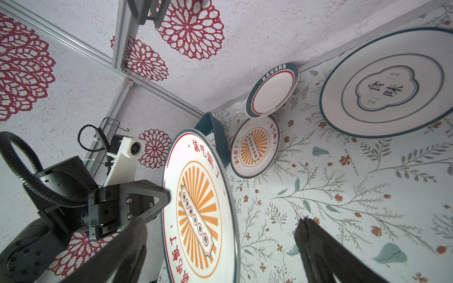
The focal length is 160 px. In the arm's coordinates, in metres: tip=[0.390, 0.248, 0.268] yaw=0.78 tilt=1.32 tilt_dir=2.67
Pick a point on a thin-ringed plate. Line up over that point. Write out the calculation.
Thin-ringed plate: pixel (255, 144)
Spot straight below the gripper: (240, 231)
Gap right in the image ≈ -0.138 m, after correcting for the viewing angle (in raw pixels, the point is right of the landing spot)
Gap up in the image ≈ 0.250 m
Image right, in the arm's axes = (cos(yaw), sin(yaw)) = (cos(0.78), sin(0.78)) = (0.711, 0.703)
Image up, in the arm's axes = (-sin(yaw), cos(yaw)) = (-0.703, 0.711)
Move = gap right * image right + gap up * image up = -0.138 * (0.711, 0.703) + 0.250 * (-0.703, 0.711) = (-0.274, 0.081) m
Goal = tip + move = (0.390, 0.248) + (-0.274, 0.081) = (0.116, 0.329) m
Distance to move = sqrt((-0.274)^2 + 0.081^2) = 0.286 m
Lined up before moving (within 0.02 m)? 0.286 >= 0.02, so no
